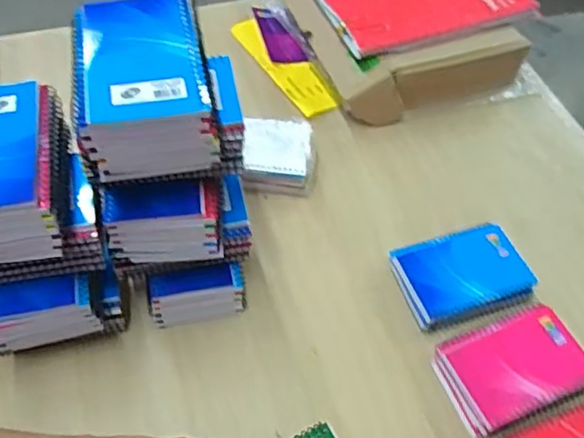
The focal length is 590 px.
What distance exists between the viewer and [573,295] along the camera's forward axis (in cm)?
71.5

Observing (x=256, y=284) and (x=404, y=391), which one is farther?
(x=256, y=284)

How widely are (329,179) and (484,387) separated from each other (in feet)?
1.009

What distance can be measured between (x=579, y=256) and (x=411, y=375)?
0.893ft

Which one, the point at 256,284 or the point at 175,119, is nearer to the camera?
the point at 175,119

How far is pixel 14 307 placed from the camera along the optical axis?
1.604 feet

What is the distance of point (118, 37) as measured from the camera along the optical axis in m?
0.438

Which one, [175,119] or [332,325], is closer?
[175,119]

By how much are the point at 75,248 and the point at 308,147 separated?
325 millimetres

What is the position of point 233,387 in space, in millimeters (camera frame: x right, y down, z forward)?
(-61, 176, 618)

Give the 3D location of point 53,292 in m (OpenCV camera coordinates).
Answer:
(-0.203, 0.062, 0.502)

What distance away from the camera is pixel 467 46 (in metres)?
0.817

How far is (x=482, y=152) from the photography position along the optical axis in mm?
789

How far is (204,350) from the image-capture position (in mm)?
625

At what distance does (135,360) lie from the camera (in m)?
0.613

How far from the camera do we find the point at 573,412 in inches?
22.34

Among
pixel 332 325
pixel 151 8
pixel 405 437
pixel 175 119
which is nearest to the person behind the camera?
pixel 175 119

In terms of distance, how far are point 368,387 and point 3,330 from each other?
346 mm

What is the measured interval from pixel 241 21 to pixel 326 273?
1.562 ft

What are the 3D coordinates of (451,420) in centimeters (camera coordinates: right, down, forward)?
(15.2, 19.3, 57.0)

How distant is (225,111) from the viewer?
1.561 ft

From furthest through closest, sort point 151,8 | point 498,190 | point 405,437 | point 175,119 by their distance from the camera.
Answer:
point 498,190 > point 405,437 > point 151,8 > point 175,119

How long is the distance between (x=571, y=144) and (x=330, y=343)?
17.16 inches
